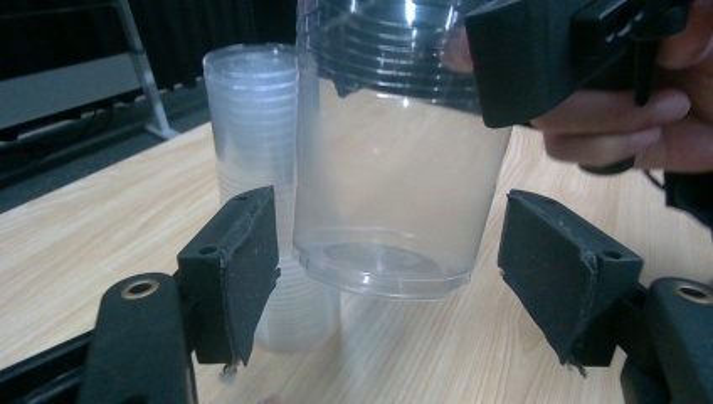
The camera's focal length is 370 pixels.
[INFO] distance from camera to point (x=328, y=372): 23.7 cm
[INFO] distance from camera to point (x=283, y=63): 16.0 cm
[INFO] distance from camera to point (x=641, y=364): 6.7 cm
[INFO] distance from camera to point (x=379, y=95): 10.5 cm
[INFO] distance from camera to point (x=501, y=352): 25.0 cm
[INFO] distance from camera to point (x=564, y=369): 24.0 cm
